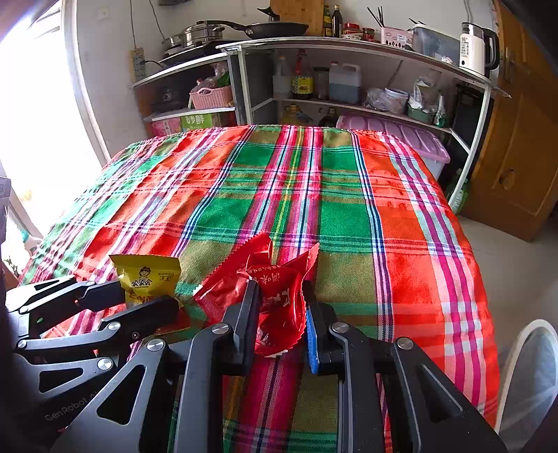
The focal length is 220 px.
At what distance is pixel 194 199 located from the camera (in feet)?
0.685

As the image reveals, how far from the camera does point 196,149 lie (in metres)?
0.291

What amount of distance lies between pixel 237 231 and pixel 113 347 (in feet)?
0.426

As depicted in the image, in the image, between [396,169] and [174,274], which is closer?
[174,274]

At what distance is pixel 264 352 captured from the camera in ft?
0.343

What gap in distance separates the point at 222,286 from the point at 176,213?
0.334 feet

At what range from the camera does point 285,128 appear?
0.309m

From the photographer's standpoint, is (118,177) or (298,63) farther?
(298,63)

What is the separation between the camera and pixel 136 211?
0.207m

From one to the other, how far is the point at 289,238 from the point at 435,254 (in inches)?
4.88

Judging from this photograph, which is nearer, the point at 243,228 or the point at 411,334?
the point at 411,334

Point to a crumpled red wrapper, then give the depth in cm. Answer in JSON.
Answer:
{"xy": [279, 299], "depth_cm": 11.7}

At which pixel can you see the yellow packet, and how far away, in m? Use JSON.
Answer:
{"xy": [146, 275], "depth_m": 0.118}

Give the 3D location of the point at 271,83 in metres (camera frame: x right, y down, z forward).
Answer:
(-0.032, -0.825, 0.959)

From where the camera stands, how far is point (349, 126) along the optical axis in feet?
2.710

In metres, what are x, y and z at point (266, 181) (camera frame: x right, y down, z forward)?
(-0.012, -0.055, 0.221)

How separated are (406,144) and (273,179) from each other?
0.740 ft

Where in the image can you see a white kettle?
(476, 45)

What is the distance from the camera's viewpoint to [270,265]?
0.392 ft

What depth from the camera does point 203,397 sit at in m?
0.045

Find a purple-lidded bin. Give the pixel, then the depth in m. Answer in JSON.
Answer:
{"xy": [412, 139], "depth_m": 0.755}
